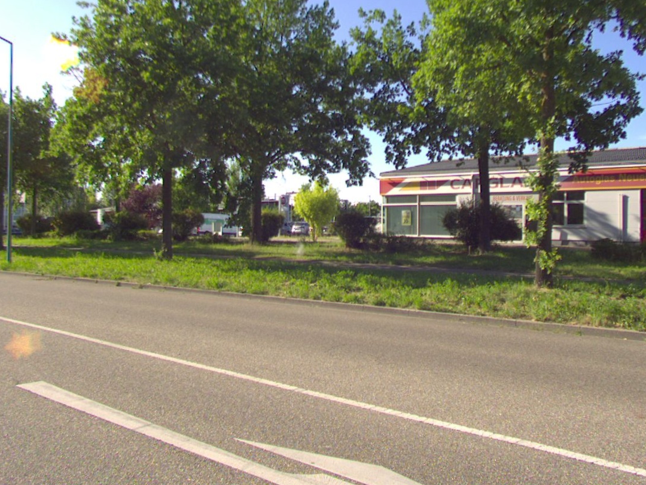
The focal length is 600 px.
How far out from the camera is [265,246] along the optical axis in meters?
29.2

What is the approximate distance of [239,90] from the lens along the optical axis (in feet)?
63.3

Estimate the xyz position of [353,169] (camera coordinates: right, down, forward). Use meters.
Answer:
(1.34, -3.12, 26.05)

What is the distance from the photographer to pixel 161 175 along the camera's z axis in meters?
18.0

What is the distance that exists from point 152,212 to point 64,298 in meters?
50.2

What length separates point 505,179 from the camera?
32349mm

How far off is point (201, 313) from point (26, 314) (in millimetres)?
3077

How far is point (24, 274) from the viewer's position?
19745 millimetres

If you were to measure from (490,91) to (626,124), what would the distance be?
762 cm

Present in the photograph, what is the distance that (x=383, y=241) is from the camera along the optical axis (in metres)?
24.8

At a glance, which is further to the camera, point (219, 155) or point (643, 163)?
point (643, 163)

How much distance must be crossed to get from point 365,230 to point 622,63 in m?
15.2

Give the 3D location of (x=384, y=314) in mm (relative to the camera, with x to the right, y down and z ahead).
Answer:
(1177, 1316, 11463)

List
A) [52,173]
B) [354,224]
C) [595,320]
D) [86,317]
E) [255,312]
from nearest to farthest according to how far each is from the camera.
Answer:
[595,320] < [86,317] < [255,312] < [354,224] < [52,173]

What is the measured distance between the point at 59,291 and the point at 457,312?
10132 mm

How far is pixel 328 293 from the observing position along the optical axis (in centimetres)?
1310

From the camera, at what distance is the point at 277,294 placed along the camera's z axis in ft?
43.7

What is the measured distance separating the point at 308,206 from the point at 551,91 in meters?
28.9

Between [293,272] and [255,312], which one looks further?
[293,272]

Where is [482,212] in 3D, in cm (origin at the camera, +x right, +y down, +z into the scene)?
(574, -106, 2159)

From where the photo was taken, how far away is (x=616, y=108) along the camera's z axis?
1868cm

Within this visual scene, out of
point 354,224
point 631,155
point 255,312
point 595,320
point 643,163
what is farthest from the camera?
point 631,155
